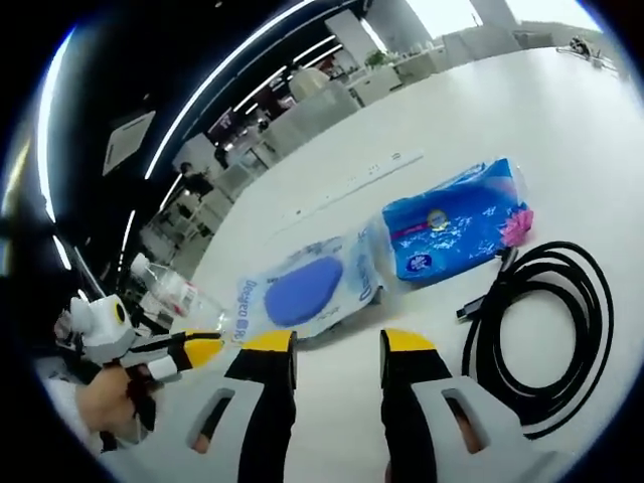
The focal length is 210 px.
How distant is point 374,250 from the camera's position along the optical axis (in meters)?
0.20

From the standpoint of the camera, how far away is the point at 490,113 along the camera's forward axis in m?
0.24

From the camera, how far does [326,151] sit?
1.850ft

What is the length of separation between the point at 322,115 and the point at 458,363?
109.2 cm

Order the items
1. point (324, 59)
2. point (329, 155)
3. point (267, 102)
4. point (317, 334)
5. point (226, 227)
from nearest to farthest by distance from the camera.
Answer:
point (317, 334)
point (329, 155)
point (226, 227)
point (267, 102)
point (324, 59)

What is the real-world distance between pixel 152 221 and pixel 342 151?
5.62 metres

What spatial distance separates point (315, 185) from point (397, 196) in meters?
0.22

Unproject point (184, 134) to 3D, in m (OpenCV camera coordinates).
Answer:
(-3.712, -2.530, 3.899)

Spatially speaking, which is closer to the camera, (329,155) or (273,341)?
(273,341)

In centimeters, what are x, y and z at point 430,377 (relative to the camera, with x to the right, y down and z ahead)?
(3.7, 5.4, 6.1)

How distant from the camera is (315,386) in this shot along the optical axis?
14.4 cm

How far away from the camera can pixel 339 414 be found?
0.12 m

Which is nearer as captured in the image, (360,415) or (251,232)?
(360,415)

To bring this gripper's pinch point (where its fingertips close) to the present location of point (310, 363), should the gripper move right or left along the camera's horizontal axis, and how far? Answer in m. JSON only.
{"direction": "left", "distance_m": 0.031}

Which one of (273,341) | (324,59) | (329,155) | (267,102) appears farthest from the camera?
(324,59)

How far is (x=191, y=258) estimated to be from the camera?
386.3cm

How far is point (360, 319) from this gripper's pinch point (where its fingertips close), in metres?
0.04

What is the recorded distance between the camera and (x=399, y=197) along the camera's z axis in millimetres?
243

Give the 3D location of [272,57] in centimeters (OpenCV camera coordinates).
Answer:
(-145.3, -423.6, 358.0)

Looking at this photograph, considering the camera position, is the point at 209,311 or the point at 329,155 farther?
the point at 329,155

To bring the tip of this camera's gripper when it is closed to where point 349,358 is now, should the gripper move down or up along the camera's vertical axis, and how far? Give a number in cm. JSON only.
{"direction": "down", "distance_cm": 4.2}

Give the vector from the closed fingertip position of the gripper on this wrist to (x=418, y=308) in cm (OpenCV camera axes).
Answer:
(5.3, 0.0, 1.7)

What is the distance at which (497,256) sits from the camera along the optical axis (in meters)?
0.12

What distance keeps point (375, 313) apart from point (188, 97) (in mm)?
4546

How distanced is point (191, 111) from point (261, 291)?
5425mm

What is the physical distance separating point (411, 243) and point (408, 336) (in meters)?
0.09

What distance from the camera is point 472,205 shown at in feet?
0.50
